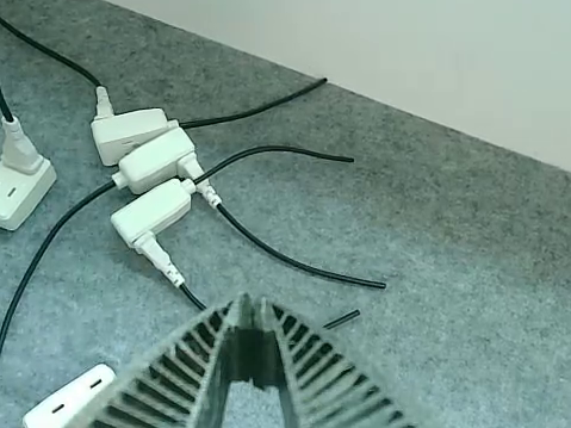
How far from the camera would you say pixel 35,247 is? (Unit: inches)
13.6 in.
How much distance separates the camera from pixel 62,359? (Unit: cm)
32.0 cm.
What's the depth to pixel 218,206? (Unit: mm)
362 mm.
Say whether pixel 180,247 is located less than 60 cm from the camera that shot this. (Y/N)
Y.
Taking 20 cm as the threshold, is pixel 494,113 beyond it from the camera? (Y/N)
Y.
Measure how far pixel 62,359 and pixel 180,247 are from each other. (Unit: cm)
9.5 cm.
